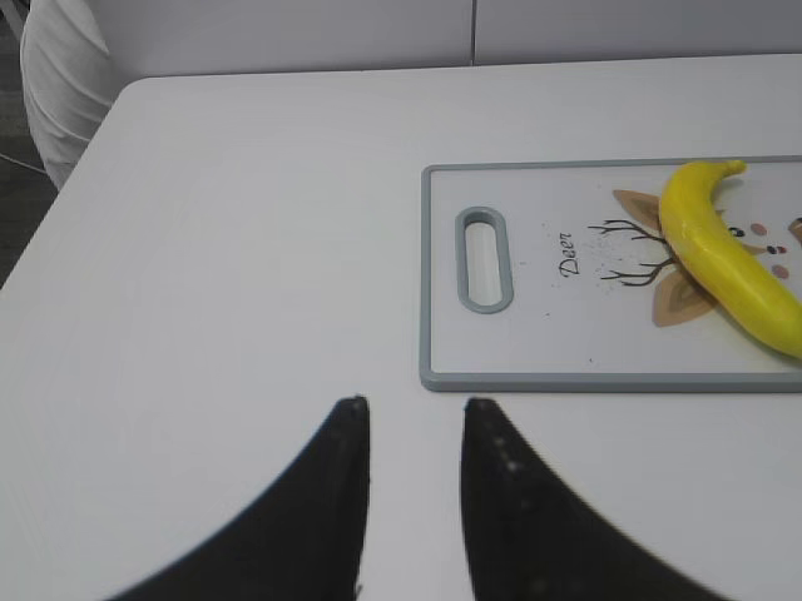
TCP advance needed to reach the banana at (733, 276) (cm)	28.1
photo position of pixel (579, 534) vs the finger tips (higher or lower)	lower
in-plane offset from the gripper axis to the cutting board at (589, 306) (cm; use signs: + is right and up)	(12.5, -9.4)
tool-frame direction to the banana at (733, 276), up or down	down
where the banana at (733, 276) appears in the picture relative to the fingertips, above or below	above
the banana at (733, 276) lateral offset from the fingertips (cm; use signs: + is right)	21.1
